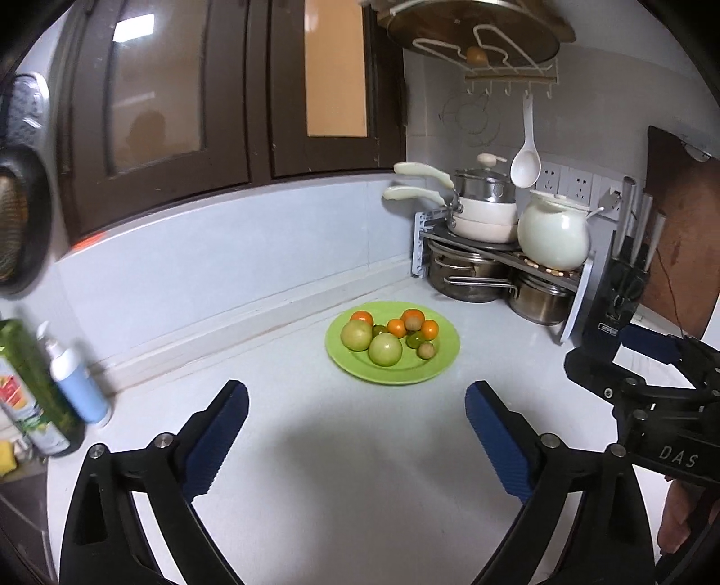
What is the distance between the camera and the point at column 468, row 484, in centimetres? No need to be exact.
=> 24cm.
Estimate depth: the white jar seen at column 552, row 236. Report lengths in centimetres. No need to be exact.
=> 38cm.
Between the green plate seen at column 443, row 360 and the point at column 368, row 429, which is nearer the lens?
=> The point at column 368, row 429.
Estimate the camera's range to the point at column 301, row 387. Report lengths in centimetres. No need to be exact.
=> 38cm.
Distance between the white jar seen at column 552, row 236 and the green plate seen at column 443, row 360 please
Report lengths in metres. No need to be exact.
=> 0.29m.
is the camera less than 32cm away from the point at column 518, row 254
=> Nope.
